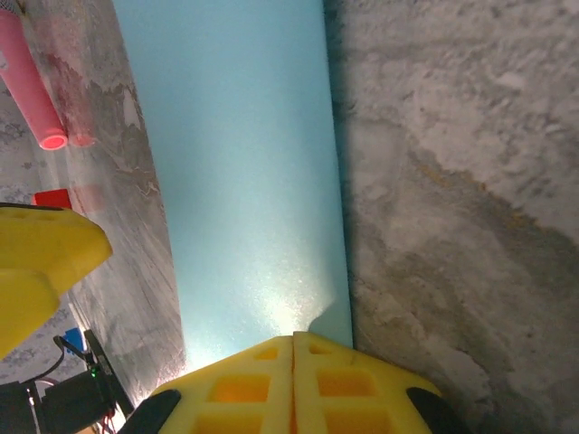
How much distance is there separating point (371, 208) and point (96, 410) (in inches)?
18.76

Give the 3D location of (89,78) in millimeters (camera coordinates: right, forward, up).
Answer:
(-120, 209, 83)

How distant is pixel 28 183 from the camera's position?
590 millimetres

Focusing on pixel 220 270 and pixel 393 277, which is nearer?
pixel 393 277

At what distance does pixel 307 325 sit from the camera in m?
0.091

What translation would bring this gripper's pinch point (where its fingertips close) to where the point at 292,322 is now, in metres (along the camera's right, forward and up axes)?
(-0.001, 0.002, 0.007)

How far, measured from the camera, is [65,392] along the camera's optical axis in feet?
1.310

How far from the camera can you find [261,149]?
8.8 cm

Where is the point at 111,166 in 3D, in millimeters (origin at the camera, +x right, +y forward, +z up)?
(-108, 212, 31)

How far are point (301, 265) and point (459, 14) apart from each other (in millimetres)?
59

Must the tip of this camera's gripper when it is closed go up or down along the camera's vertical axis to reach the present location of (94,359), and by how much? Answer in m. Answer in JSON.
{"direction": "down", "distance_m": 0.156}

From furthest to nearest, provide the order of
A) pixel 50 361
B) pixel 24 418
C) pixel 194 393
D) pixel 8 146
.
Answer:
pixel 50 361, pixel 8 146, pixel 24 418, pixel 194 393

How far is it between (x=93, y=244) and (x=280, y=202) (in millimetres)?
114

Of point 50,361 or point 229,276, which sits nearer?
point 229,276

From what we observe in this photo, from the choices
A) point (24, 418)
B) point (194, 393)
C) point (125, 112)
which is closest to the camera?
point (194, 393)

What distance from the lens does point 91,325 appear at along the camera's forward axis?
48.5 centimetres

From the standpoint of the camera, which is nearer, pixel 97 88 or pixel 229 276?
pixel 229 276

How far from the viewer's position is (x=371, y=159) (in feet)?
0.218

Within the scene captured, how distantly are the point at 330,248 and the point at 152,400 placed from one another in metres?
0.045

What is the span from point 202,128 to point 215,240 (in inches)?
1.49

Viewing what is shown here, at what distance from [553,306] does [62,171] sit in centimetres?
43.2

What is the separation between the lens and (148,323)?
22.9 cm

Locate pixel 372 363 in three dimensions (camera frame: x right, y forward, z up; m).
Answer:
(0.017, 0.073, -0.030)

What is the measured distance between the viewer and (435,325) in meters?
0.064

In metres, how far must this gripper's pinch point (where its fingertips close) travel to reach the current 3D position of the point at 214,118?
0.069

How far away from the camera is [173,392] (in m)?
0.063

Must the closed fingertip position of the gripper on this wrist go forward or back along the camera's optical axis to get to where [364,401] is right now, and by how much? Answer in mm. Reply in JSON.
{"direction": "back", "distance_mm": 34}
